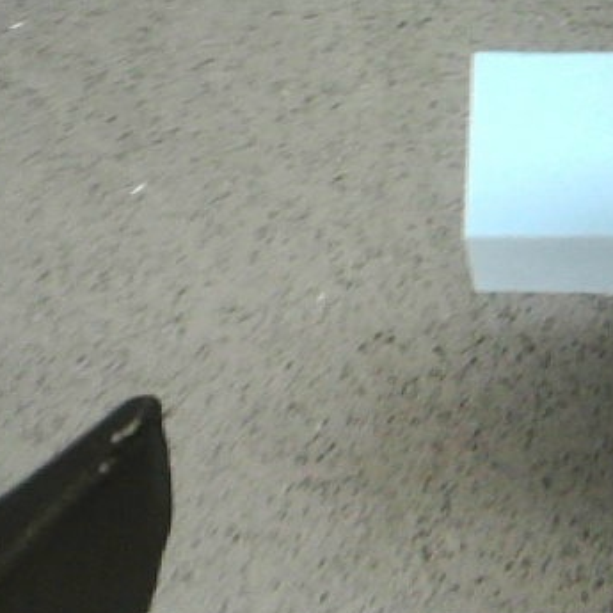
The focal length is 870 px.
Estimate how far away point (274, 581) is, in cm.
28.0
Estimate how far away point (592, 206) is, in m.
0.25
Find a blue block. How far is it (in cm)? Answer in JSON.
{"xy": [571, 153], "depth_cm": 25.5}
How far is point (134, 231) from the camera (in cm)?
32.6
